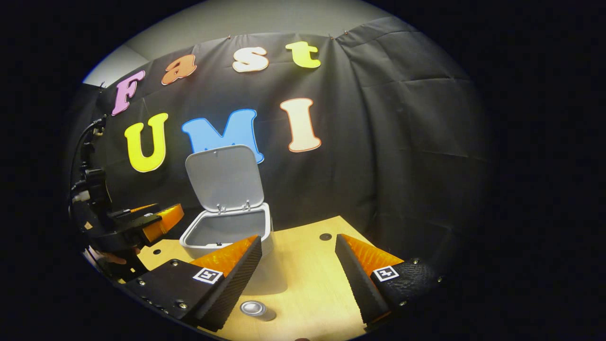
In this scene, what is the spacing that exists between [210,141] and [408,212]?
1040 millimetres

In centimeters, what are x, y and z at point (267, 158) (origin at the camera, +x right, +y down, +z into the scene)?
(-15.4, -8.0, 67.9)

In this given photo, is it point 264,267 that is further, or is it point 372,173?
point 372,173

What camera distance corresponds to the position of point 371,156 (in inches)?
29.62

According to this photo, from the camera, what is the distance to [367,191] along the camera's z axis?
78.6cm

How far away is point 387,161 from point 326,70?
2.290ft

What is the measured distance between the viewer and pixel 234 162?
359mm

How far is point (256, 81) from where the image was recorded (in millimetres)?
593

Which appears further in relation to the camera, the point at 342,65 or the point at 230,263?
the point at 342,65

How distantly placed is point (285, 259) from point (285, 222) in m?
0.283

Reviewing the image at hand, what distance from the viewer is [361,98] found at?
0.719 meters

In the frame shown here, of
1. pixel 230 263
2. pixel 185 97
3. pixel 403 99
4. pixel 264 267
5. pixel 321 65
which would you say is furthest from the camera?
pixel 321 65

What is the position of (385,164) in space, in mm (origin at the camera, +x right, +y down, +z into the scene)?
(442, -57, 699)

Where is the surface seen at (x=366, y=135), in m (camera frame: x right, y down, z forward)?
(0.354, -0.237, 0.740)

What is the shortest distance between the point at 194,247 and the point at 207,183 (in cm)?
21.2

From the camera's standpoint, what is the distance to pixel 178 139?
50.9 centimetres

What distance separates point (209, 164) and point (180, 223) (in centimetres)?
55.6

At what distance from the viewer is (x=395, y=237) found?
2.229 ft

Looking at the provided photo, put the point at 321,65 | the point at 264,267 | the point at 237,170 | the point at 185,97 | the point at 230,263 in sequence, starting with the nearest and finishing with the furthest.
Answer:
the point at 230,263, the point at 264,267, the point at 237,170, the point at 185,97, the point at 321,65

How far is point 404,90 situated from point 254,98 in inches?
29.77

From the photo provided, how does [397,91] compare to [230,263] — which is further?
[397,91]

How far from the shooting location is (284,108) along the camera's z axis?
2.171ft

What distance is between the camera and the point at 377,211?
0.773 m
